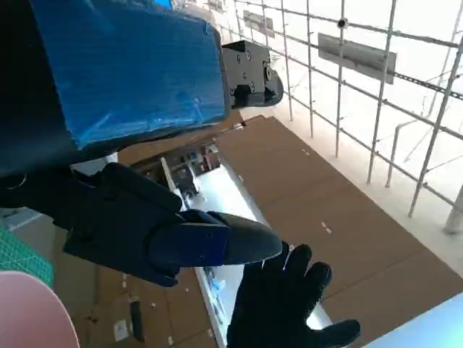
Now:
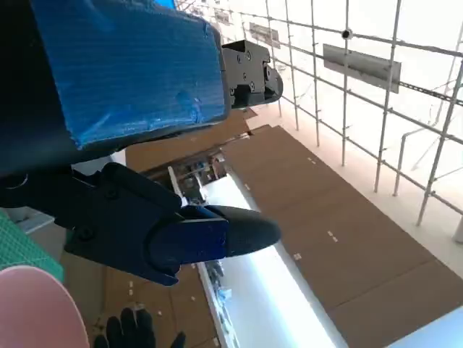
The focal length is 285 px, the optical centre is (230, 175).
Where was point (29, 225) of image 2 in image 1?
[16, 220]
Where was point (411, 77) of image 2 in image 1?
[406, 68]
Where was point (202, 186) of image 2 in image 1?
[195, 177]
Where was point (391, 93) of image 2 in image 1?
[385, 84]
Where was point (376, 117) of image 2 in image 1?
[370, 108]
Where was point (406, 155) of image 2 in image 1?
[399, 146]
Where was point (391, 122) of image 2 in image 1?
[385, 114]
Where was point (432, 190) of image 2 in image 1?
[424, 181]
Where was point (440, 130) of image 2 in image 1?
[434, 121]
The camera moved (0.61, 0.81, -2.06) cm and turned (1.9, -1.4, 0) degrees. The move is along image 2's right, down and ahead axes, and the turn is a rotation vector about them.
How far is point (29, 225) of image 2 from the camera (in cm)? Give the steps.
In image 1: (16, 220)
Lens distortion: small
Corrected for the turn = (16, 220) rotated by (-1.9, 1.4, 0) degrees = (26, 229)
Shift in y = 229 - 225 = 4 px, too small to triangulate
Depth by eye ≈ 105.2 cm
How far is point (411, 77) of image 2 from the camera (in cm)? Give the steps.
In image 1: (406, 68)
Lens distortion: small
Corrected for the turn = (406, 68) rotated by (-1.9, 1.4, 0) degrees = (414, 77)
Shift in x = 414 - 411 = 3 px, too small to triangulate
Depth by eye ≈ 253.1 cm
